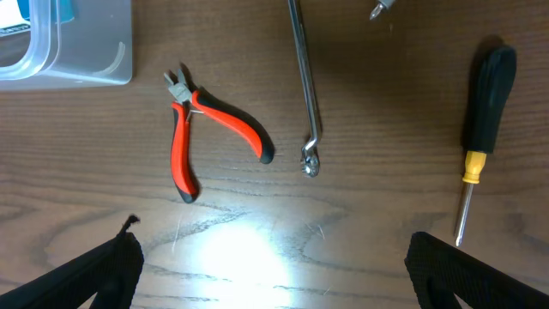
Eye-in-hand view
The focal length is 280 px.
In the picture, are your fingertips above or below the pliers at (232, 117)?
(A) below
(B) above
(A) below
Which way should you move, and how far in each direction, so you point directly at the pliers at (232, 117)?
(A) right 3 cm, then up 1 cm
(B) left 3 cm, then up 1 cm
(B) left 3 cm, then up 1 cm
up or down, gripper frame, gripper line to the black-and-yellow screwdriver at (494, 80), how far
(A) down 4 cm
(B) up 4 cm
(B) up 4 cm
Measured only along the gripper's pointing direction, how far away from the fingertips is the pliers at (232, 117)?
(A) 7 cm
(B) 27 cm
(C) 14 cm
(C) 14 cm
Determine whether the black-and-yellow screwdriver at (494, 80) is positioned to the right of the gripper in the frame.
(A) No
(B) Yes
(B) Yes
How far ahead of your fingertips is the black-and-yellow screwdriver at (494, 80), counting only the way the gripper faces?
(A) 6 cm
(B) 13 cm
(B) 13 cm
